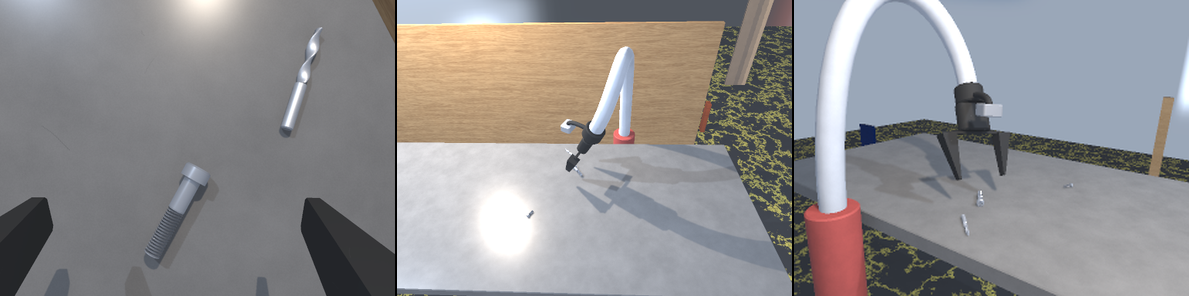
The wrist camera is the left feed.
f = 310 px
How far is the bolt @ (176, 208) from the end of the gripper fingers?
My estimate: 4.4 centimeters.
